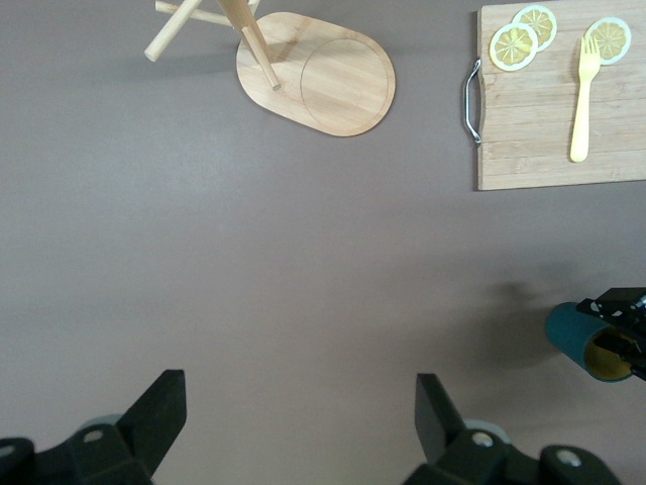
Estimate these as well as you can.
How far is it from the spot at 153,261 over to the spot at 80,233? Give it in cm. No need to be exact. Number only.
12

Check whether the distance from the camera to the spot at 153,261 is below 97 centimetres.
Yes

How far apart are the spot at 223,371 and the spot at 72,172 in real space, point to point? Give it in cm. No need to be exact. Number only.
37

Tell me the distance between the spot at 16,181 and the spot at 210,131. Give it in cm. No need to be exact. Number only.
29

